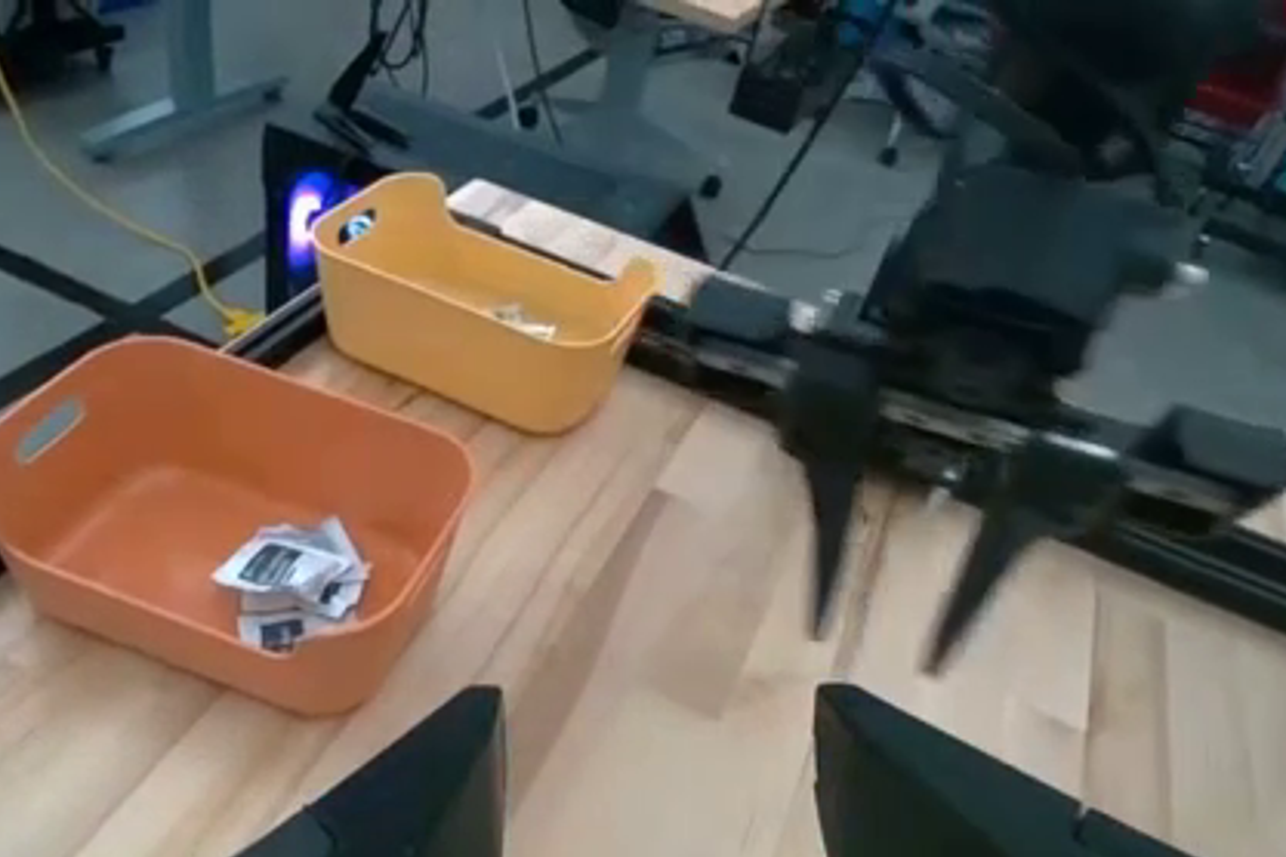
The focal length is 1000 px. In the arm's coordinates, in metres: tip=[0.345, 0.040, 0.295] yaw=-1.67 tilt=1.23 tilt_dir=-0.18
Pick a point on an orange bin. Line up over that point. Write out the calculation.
Orange bin: pixel (291, 578)
Going straight down, the gripper lands: below the picture
Gap right in the picture ≈ -0.096 m
Gap up in the picture ≈ 0.294 m
Picture right, in the arm's axes = (cos(yaw), sin(yaw)) = (cos(-1.67), sin(-1.67)) = (-0.099, -0.995)
Picture up, in the arm's axes = (-sin(yaw), cos(yaw)) = (0.995, -0.099)
Move = gap right * picture right + gap up * picture up = -0.096 * (-0.099, -0.995) + 0.294 * (0.995, -0.099) = (0.302, 0.066) m
Target = tip + move = (0.345, 0.040) + (0.302, 0.066) = (0.647, 0.106) m
Length of the move = sqrt(0.302^2 + 0.066^2) = 0.309 m
Lined up before moving (within 0.02 m)? 0.309 >= 0.02, so no
